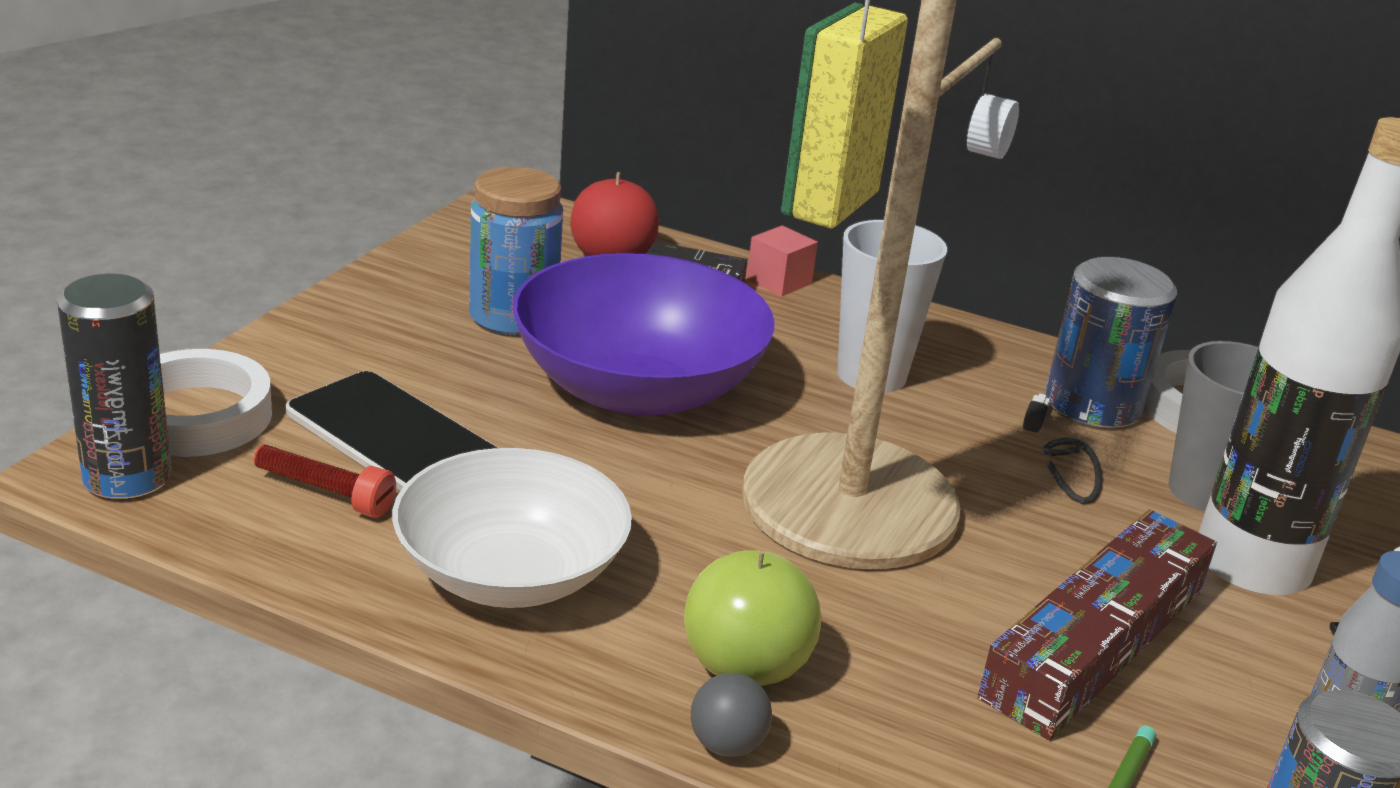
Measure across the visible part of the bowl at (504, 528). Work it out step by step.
Actual size ≈ 13.7 cm
Edge pixels: (395, 528), (630, 528)
Size in pixels = 630 - 395 = 235 px
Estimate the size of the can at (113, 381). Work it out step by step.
Actual size ≈ 14.0 cm
Edge pixels: (102, 274), (127, 499)
Size in pixels = √((127 - 102)² + (499 - 274)²) = 226 px
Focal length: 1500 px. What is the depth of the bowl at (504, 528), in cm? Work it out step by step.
Distance from the camera = focal length × actual size / size in pixels = 1500 × 13.7 / 235 = 87.4 cm
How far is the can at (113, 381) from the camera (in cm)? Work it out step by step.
Distance from the camera = focal length × actual size / size in pixels = 1500 × 14.0 / 226 = 92.9 cm
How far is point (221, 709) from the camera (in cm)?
201.1
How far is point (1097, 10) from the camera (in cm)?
126.4
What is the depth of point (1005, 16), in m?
1.299
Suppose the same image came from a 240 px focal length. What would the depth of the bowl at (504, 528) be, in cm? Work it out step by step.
Distance from the camera = focal length × actual size / size in pixels = 240 × 13.7 / 235 = 14.0 cm
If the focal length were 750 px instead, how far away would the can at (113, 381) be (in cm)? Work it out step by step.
Distance from the camera = focal length × actual size / size in pixels = 750 × 14.0 / 226 = 46.5 cm
